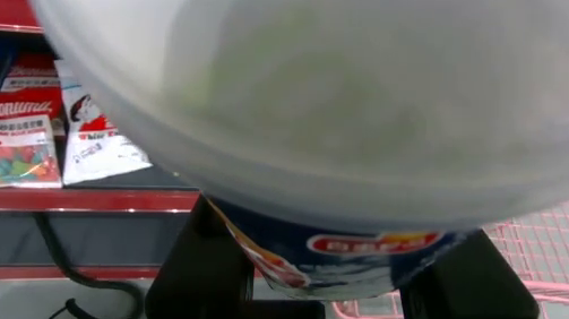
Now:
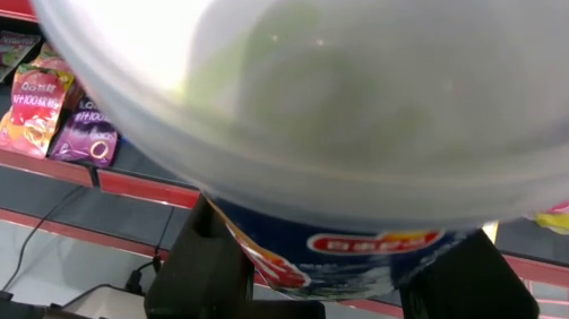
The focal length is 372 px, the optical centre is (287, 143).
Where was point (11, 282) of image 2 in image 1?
out of view
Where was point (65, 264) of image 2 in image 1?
out of view
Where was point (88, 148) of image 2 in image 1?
out of view
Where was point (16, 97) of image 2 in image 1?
out of view
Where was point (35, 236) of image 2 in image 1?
out of view
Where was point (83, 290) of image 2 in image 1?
out of view
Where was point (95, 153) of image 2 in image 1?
out of view
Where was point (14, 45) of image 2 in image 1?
out of view
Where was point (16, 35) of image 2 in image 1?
out of view
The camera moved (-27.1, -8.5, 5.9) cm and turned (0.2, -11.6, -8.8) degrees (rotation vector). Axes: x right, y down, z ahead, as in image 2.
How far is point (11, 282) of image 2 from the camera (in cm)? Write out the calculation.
Same point in image 1: out of view, so can't triangulate
Estimated depth ≈ 102.3 cm
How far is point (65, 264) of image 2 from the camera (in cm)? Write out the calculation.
Same point in image 1: out of view, so can't triangulate
Estimated depth ≈ 103.5 cm
